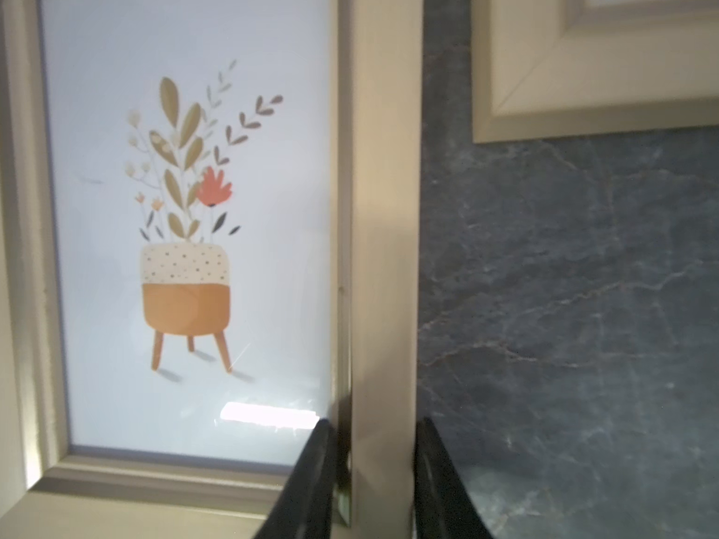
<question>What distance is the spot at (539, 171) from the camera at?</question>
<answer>Roughly 90 mm</answer>
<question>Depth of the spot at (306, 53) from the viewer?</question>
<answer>Roughly 96 mm</answer>
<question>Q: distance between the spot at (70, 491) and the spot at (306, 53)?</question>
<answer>Roughly 162 mm</answer>
